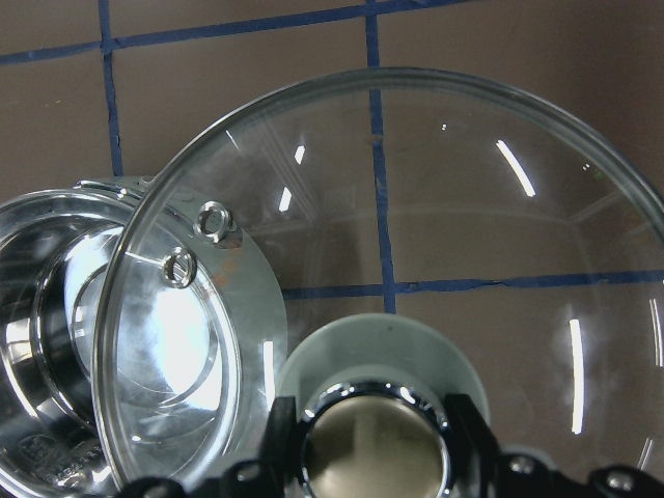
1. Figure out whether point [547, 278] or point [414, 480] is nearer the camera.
point [414, 480]
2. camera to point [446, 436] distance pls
13.1 cm
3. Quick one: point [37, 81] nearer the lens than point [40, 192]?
no
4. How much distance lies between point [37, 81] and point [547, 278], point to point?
49.5 cm
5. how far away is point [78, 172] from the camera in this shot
45.4 cm
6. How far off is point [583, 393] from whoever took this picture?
40.7 cm
